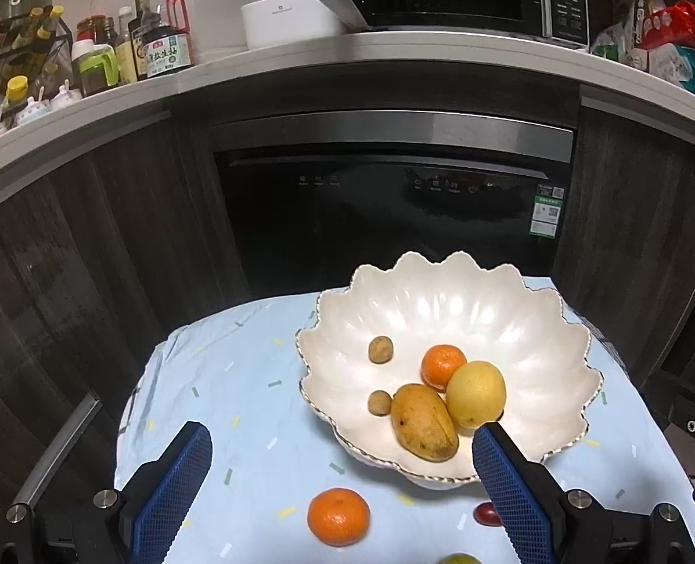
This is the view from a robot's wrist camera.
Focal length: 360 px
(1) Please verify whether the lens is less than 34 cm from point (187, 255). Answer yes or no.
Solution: no
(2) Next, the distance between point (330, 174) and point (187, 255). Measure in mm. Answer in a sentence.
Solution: Measured in 3D, the distance from point (330, 174) to point (187, 255) is 304 mm.
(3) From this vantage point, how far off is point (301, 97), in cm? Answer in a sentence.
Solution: The depth of point (301, 97) is 49.3 cm.
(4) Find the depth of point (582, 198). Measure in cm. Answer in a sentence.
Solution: The distance from the camera to point (582, 198) is 44.1 cm.
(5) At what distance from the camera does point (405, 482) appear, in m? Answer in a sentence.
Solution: The distance between the lens and point (405, 482) is 0.261 m.
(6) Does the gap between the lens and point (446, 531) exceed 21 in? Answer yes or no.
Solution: no
